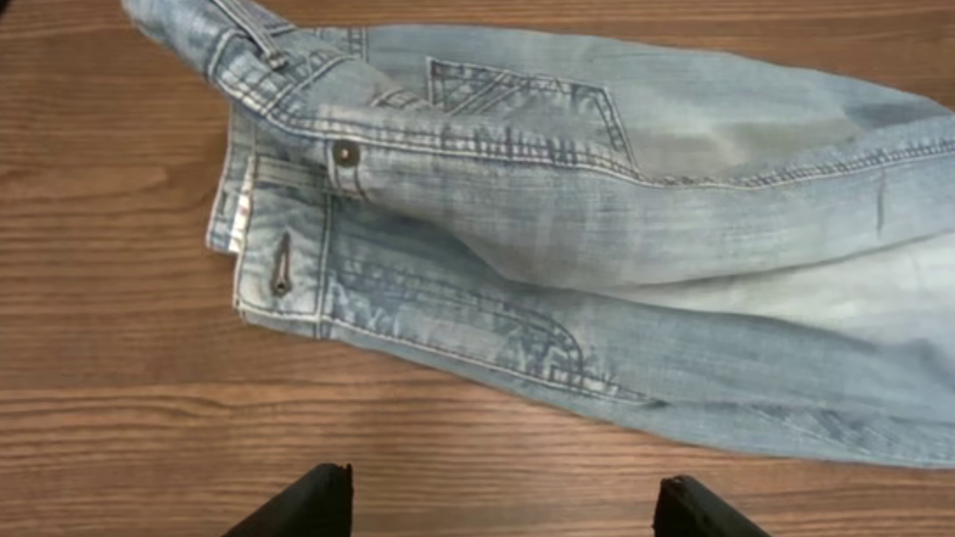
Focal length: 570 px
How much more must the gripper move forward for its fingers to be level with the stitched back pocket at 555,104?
Approximately 0.285 m.
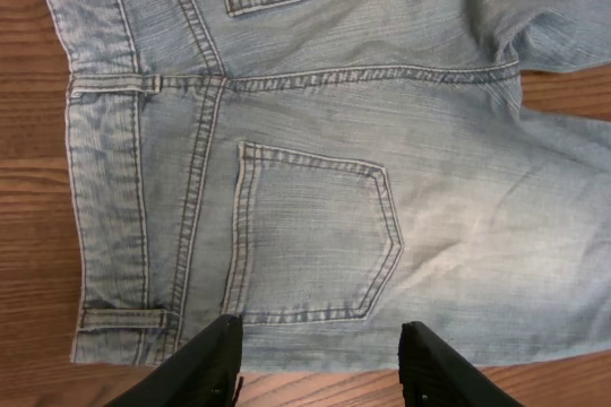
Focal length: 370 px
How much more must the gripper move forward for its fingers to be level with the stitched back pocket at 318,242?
Approximately 0.167 m.
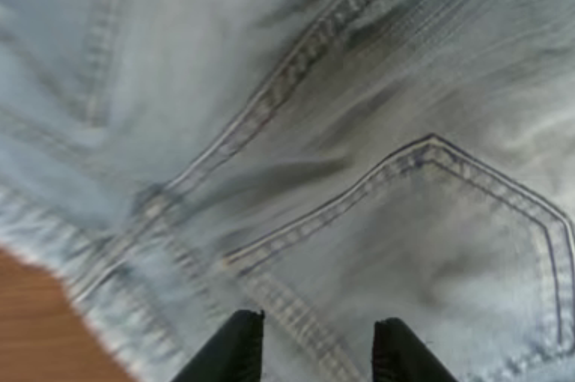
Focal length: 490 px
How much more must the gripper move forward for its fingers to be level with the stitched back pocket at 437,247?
Approximately 0.114 m.
